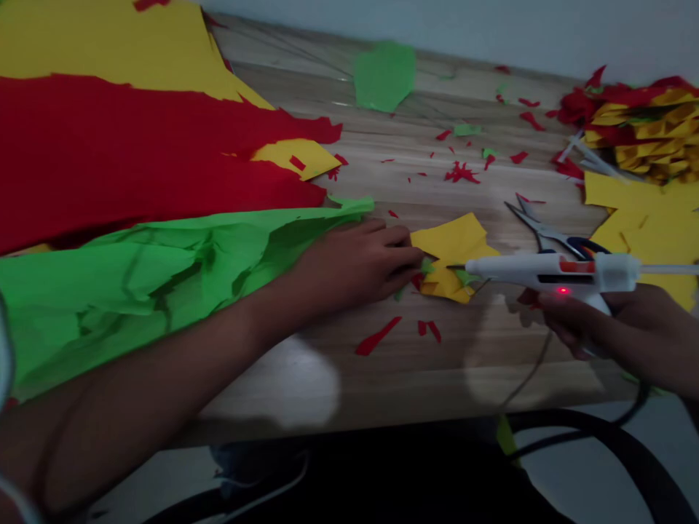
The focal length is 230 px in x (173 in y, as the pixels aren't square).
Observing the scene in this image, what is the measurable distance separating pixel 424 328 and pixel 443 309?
3.3 centimetres

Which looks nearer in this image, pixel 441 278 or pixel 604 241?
pixel 441 278

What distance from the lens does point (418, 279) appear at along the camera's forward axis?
0.747 feet

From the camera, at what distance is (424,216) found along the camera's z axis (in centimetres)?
24.9

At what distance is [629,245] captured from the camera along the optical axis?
0.827 feet

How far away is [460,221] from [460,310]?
12.7 cm

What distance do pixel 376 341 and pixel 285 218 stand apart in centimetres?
16.6

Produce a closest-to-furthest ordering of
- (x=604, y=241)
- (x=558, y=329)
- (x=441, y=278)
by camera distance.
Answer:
1. (x=558, y=329)
2. (x=441, y=278)
3. (x=604, y=241)

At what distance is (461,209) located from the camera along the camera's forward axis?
0.253 m

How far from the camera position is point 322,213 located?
0.651ft

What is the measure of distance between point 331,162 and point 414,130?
0.124 m

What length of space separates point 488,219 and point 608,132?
25.1 centimetres

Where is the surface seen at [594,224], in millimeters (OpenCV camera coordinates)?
(318, -64, 258)

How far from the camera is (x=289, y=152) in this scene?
0.242 meters

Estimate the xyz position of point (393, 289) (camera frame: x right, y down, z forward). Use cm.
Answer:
(4.0, 3.3, 19.8)

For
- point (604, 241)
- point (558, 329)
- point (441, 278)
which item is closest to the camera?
point (558, 329)

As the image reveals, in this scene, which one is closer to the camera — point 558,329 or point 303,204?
point 558,329

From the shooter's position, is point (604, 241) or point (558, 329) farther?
point (604, 241)

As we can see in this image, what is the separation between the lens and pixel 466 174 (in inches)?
10.22

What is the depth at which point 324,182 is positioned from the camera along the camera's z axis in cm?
24.8

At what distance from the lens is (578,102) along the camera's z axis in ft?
0.905

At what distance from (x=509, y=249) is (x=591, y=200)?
15.7 cm

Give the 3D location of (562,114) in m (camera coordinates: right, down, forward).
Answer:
(0.313, -0.288, 0.295)
